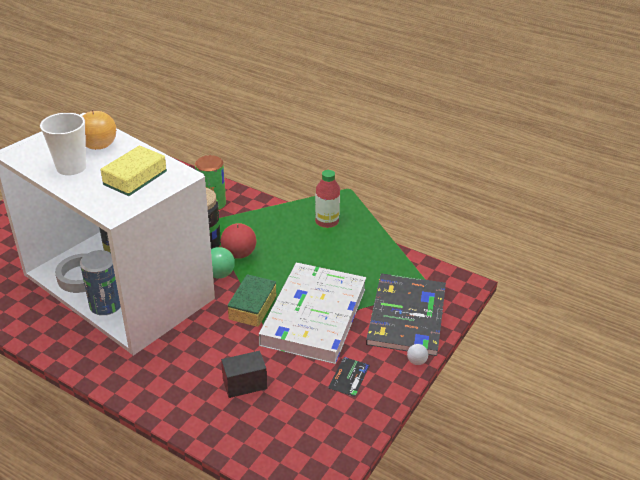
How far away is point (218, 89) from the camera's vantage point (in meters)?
3.88

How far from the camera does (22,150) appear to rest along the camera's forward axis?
153.3 centimetres

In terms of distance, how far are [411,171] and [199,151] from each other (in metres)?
0.91

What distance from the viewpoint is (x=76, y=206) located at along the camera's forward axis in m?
1.39

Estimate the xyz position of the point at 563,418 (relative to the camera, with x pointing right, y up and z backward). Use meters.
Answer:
(0.708, -0.519, -2.312)

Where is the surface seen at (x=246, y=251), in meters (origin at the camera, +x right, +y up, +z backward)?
(-0.160, -0.025, -1.730)

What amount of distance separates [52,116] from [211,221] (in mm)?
416

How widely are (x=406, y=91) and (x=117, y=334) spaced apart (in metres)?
2.65

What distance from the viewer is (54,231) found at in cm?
170.7

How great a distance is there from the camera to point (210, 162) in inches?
72.79

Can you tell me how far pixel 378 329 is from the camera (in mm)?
1574

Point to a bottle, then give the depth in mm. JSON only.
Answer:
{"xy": [327, 200], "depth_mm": 1812}

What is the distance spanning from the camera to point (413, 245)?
2.94 m

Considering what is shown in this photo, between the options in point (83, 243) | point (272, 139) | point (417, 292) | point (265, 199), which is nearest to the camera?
point (417, 292)

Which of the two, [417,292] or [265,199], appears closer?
[417,292]

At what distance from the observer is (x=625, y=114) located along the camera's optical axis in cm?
376.3

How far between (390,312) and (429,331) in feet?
0.30

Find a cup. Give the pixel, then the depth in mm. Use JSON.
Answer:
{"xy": [66, 144], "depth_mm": 1419}

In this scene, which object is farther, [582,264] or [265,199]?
[582,264]
